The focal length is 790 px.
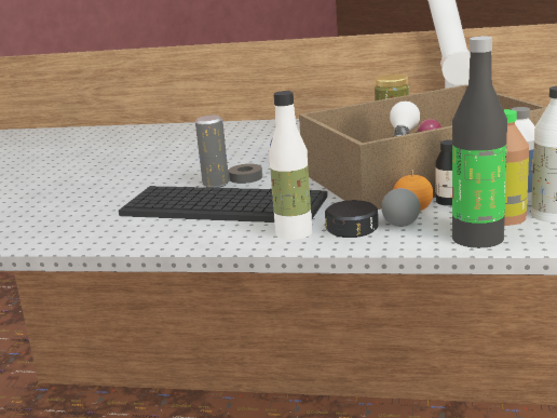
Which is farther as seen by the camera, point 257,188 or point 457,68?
point 457,68

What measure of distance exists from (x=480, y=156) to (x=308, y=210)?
28.3 cm

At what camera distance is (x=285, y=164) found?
47.84 inches

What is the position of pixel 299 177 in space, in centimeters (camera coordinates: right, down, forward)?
(3.3, -4.9, 122.6)

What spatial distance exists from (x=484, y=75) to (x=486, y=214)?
0.658 feet

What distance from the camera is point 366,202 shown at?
1.290 m

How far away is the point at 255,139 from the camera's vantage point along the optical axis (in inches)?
72.14

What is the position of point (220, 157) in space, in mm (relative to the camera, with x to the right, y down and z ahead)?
(-111, -100, 1509)

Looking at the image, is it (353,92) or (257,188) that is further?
(353,92)

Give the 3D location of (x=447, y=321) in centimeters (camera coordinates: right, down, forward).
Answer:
(45.2, 30.1, 211.7)

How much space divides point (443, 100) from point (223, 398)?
1135 millimetres

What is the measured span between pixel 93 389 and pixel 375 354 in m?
0.871

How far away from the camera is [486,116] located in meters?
1.109

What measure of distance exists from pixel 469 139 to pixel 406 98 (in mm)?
491

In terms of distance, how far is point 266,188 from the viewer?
150.3cm

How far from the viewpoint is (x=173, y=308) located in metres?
2.254

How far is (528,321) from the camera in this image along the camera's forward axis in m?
2.076

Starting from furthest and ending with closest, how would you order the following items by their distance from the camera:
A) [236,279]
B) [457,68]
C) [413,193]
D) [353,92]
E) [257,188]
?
[236,279], [353,92], [457,68], [257,188], [413,193]

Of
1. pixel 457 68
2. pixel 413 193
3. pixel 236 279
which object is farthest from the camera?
pixel 236 279

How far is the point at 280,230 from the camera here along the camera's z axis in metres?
1.263

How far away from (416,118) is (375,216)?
0.268 metres

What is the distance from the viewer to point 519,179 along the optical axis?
1.221 meters
